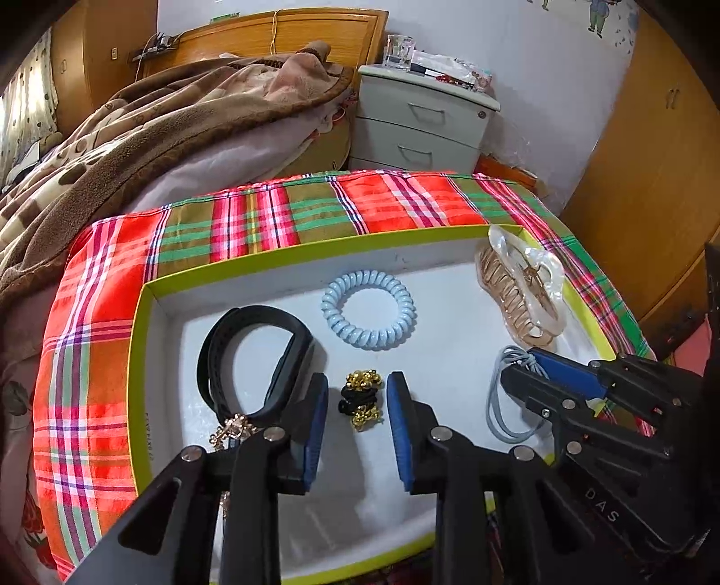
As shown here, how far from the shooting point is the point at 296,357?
0.121 meters

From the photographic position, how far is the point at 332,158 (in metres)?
0.701

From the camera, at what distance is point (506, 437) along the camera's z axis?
0.125 m

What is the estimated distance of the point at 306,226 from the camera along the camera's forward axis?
19.6 cm

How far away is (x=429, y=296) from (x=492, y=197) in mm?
192

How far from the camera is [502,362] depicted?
14.9 cm

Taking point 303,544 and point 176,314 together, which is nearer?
point 303,544

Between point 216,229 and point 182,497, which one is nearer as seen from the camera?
point 182,497

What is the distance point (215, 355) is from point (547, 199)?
146.2 cm

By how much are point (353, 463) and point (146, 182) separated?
400 millimetres

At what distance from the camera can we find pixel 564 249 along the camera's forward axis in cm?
24.6

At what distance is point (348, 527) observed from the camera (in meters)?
0.095

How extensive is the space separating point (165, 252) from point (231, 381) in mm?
117

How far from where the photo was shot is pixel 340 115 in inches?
26.14

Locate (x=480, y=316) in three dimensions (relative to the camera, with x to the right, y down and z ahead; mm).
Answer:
(83, 4, 172)

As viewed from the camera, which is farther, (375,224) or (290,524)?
(375,224)

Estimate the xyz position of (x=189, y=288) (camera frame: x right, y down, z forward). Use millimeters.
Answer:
(-93, -12, 133)
